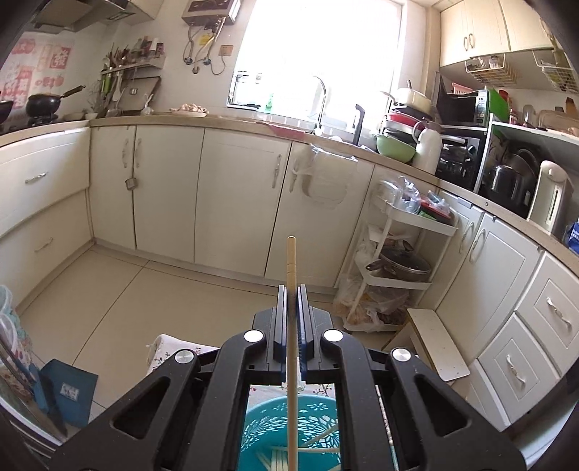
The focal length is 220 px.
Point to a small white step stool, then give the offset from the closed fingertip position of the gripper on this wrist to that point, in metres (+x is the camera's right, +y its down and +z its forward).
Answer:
[434, 344], offset (0.538, 0.364, 0.484)

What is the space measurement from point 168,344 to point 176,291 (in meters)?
0.772

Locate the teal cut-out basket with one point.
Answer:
(268, 428)

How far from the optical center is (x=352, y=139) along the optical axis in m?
1.316

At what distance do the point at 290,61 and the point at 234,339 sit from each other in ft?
5.204

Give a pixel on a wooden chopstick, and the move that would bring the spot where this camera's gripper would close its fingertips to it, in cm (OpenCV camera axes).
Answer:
[291, 268], offset (0.2, -1.5, 0.5)

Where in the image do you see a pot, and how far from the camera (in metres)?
[402,268], 0.808 metres

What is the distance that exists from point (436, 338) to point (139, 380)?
1092 mm

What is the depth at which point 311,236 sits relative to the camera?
1025 millimetres

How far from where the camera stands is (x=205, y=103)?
1.210 metres

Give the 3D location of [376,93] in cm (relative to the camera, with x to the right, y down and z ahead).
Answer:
(60.5, -97.9, 122.2)

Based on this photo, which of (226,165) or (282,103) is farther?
(282,103)

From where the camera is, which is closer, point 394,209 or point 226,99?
point 394,209

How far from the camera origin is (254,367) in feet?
0.228

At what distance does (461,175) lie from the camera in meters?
0.887

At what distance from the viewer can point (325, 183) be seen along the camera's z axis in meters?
0.806

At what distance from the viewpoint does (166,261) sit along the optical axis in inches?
42.92

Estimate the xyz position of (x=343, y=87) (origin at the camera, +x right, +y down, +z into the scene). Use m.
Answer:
(0.365, -0.982, 1.212)

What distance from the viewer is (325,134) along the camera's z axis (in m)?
1.308

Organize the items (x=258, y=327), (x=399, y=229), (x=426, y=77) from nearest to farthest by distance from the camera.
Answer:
(x=258, y=327)
(x=399, y=229)
(x=426, y=77)

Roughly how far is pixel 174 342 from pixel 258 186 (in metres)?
0.734
